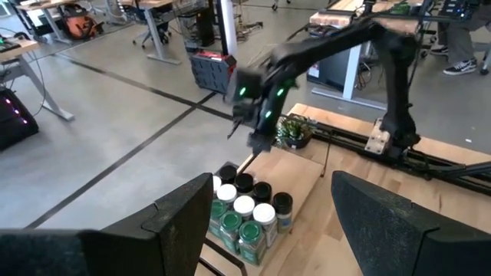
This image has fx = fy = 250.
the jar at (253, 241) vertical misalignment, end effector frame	0.29 meters down
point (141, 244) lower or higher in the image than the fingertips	lower
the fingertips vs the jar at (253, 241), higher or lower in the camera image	higher
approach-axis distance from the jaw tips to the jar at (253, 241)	0.28 meters
